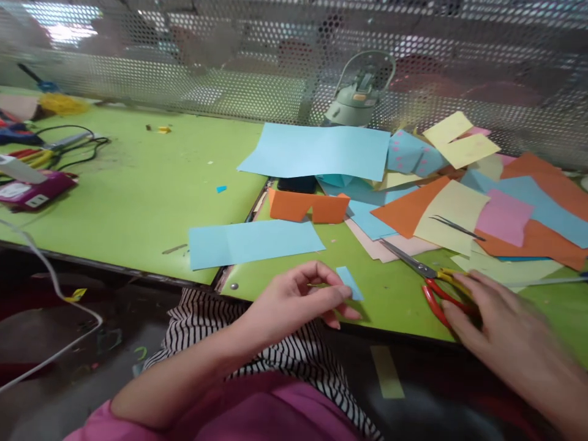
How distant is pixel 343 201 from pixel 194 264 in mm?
264

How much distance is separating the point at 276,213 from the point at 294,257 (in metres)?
0.10

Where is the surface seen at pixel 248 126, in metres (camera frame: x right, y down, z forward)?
(-0.130, -0.350, 0.536)

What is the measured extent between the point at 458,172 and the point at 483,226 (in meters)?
0.20

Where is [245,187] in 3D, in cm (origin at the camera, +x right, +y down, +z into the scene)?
(-9.7, -8.6, 37.3)

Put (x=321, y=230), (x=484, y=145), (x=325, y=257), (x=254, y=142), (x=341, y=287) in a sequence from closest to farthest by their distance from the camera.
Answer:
(x=341, y=287) < (x=325, y=257) < (x=321, y=230) < (x=484, y=145) < (x=254, y=142)

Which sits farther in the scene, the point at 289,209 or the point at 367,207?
the point at 367,207

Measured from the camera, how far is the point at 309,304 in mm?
170

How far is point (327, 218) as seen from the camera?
1.126ft

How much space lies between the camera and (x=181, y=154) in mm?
427

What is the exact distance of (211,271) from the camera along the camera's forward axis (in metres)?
0.26

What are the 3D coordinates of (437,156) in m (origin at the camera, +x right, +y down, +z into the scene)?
(0.287, -0.172, 0.425)

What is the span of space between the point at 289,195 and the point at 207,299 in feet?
1.31

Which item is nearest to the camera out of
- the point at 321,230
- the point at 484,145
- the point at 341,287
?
the point at 341,287

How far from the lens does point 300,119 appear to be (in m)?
0.54

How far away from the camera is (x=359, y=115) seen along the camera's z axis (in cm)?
43.6

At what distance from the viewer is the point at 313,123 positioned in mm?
555

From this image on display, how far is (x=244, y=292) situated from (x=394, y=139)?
473 mm

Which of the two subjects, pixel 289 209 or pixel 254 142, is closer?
pixel 289 209

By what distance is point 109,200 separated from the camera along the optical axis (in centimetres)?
30.8

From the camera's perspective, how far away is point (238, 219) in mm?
320

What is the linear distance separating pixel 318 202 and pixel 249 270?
7.04 inches

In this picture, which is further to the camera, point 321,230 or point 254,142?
point 254,142
